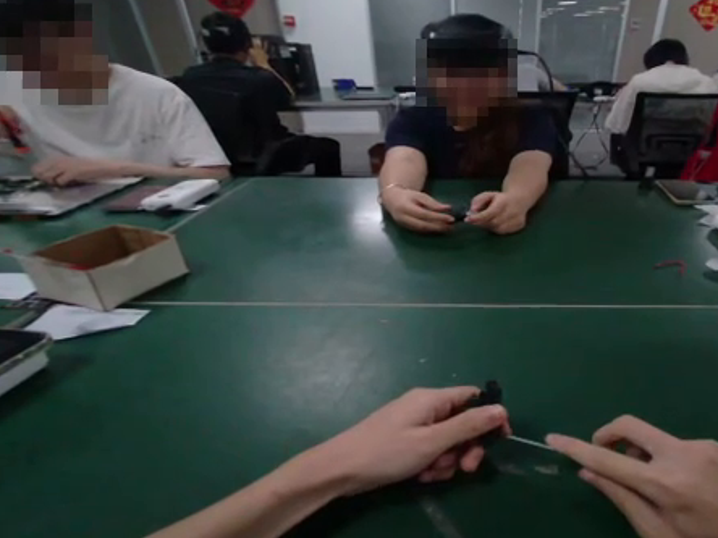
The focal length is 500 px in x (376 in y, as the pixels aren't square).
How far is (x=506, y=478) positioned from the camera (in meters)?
0.321

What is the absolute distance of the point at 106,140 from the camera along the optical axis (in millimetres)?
1347

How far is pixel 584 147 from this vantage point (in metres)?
2.954

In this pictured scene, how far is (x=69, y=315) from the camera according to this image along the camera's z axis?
621 mm

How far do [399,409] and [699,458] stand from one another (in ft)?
0.588

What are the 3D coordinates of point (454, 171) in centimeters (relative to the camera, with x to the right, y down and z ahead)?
(21.0, -28.1, 106.7)

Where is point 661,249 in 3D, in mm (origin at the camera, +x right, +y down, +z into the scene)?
(431, -38, 645)

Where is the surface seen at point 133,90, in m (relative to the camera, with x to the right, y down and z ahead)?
(-0.482, -0.533, 1.276)

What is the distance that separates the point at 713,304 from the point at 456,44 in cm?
81.1

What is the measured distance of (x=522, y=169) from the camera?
0.897 metres

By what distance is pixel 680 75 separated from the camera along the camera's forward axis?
1880 mm

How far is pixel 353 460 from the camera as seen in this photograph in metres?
0.295

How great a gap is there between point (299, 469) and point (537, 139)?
0.988 meters

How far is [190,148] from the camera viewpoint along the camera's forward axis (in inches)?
51.13

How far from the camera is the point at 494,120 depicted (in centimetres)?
103.5
